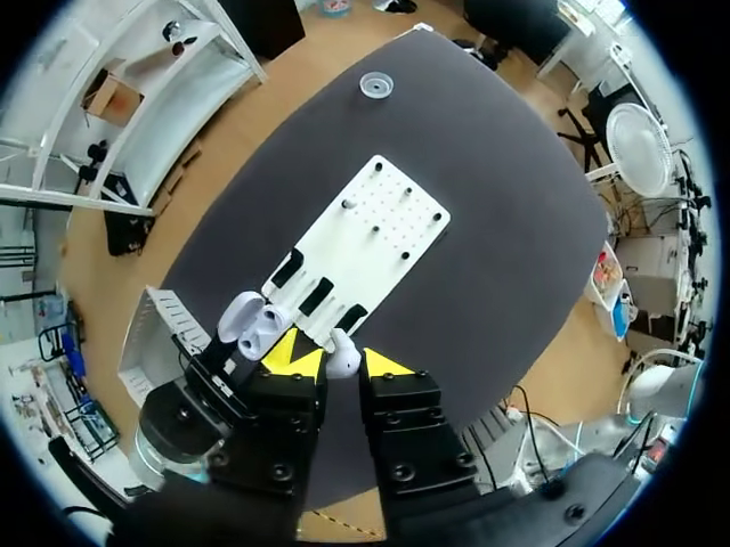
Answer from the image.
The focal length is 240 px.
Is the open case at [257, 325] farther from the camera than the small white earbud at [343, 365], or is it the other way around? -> The open case is the more distant one.
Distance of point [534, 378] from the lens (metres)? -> About 1.005 m from the camera.
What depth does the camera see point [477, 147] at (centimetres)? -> Estimated at 35.5 cm.
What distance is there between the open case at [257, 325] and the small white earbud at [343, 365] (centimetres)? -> About 9.4 cm, straight-line.
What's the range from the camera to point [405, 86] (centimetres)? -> Estimated at 35.7 cm.
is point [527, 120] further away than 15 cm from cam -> Yep
